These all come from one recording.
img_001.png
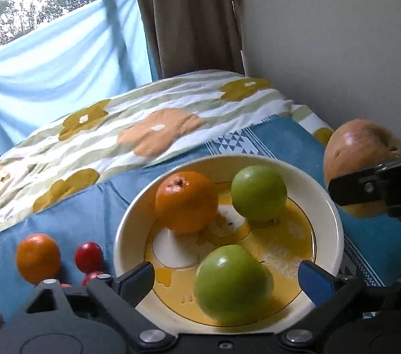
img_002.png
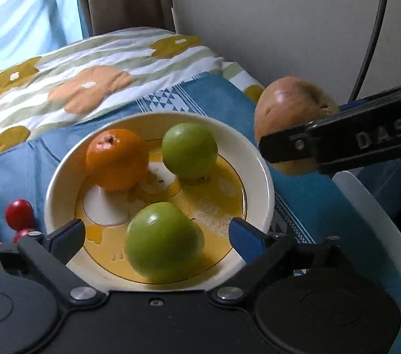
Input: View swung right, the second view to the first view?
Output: no
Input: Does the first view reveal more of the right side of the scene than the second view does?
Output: no
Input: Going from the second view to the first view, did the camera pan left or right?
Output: left
